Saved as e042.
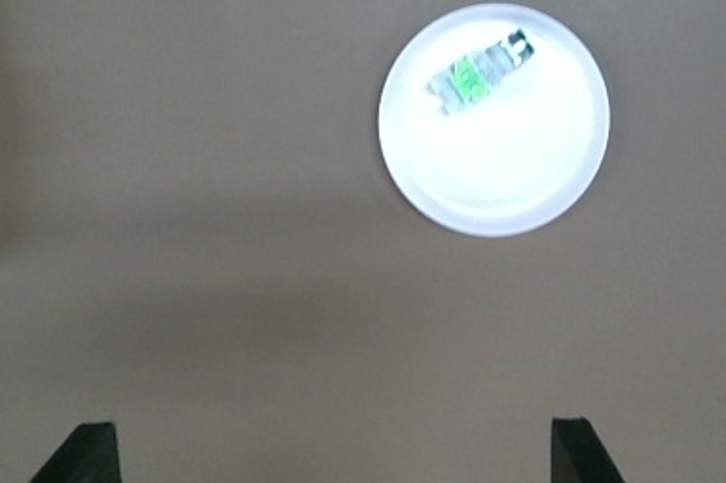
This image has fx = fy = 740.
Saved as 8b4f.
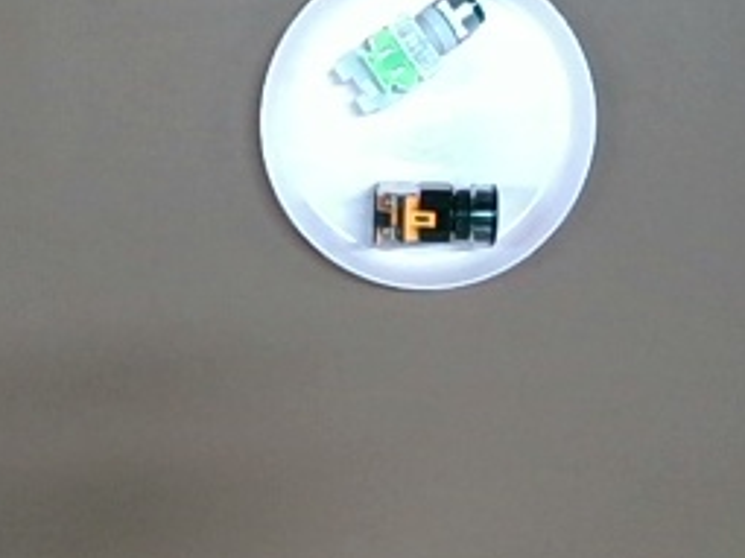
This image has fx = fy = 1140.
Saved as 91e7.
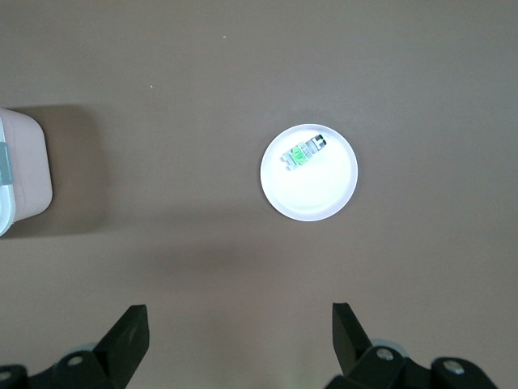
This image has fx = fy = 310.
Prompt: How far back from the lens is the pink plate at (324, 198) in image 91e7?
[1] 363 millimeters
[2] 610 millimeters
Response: 2

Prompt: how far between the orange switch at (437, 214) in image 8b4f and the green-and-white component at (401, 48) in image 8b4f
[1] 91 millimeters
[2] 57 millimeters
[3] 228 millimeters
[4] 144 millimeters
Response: 1

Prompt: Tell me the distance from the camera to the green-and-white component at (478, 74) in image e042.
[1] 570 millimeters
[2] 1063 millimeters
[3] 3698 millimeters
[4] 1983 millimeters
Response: 1

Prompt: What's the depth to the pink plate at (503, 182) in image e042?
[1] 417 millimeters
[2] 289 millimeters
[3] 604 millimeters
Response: 3

